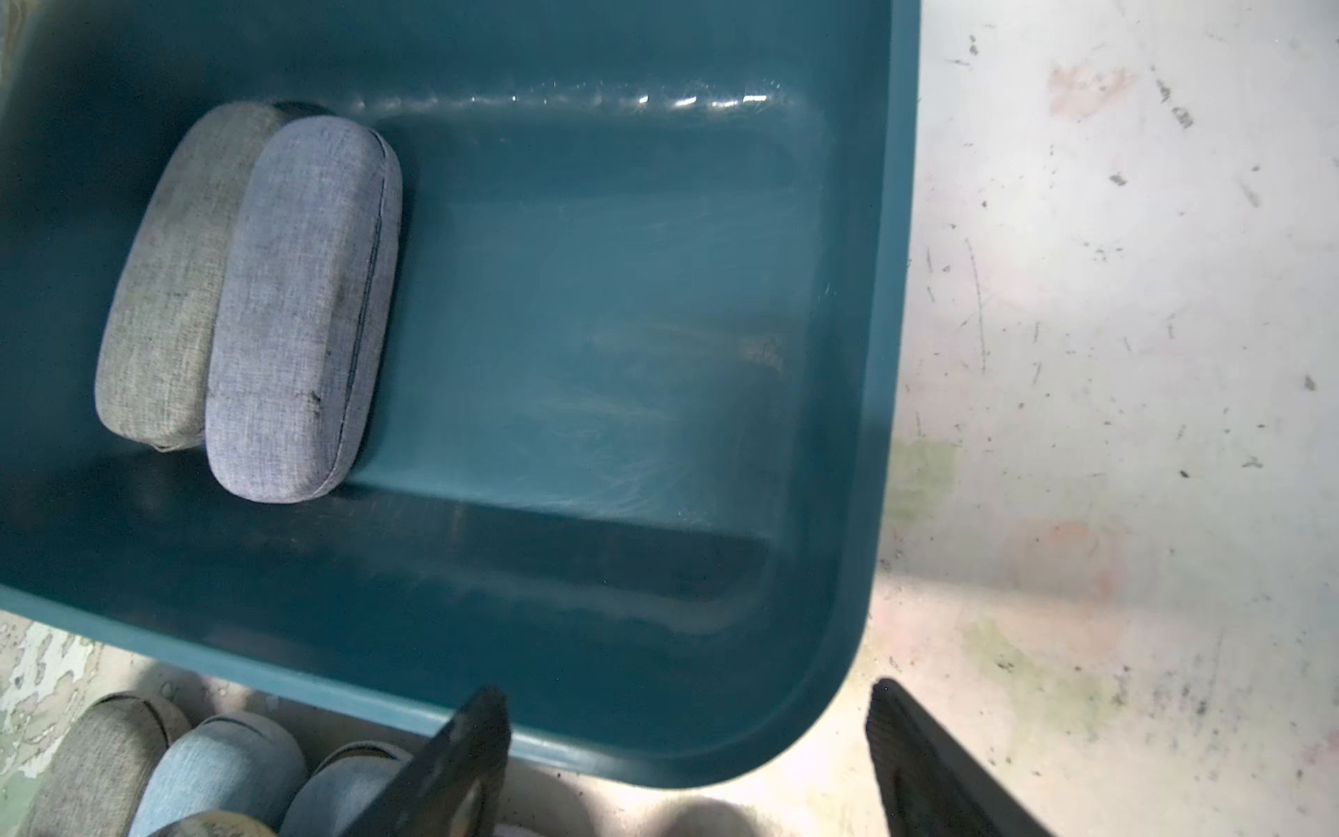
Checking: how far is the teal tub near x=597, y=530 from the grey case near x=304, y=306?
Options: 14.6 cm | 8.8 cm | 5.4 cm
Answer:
14.6 cm
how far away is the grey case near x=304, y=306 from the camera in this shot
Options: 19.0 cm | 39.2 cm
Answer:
19.0 cm
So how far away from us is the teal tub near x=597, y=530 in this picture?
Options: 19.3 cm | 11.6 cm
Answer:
19.3 cm
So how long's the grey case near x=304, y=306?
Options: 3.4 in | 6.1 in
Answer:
6.1 in
